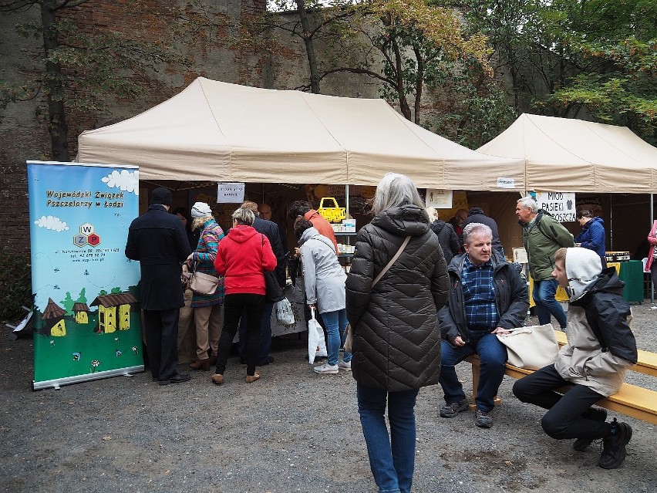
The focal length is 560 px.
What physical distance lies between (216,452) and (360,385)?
1434 mm

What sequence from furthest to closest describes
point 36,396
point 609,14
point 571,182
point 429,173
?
1. point 609,14
2. point 571,182
3. point 429,173
4. point 36,396

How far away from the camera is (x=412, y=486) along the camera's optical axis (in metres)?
3.21

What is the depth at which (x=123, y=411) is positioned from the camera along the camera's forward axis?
15.0 feet

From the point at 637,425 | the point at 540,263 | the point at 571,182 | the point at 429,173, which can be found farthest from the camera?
the point at 571,182

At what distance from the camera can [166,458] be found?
3.64 m

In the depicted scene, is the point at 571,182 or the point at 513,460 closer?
the point at 513,460

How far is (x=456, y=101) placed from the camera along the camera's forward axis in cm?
1439

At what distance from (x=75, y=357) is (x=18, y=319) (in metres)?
3.78

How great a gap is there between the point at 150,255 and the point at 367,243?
122 inches

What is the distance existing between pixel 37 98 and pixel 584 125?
1072cm

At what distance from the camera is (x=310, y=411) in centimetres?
455

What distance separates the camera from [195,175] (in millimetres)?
6254

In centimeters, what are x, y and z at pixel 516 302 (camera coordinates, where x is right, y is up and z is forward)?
(139, -42, 417)

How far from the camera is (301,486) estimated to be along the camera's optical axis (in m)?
3.24

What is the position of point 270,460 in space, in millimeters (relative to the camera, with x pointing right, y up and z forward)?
(-372, -1366, 3594)

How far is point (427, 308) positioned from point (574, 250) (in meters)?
1.16

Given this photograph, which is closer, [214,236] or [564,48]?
[214,236]

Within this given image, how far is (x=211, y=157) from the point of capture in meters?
6.32

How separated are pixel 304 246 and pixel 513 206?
5564mm

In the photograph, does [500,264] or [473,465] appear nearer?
[473,465]

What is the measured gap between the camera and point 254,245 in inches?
205

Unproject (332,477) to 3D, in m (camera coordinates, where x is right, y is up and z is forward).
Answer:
(0.03, -1.37, 3.33)
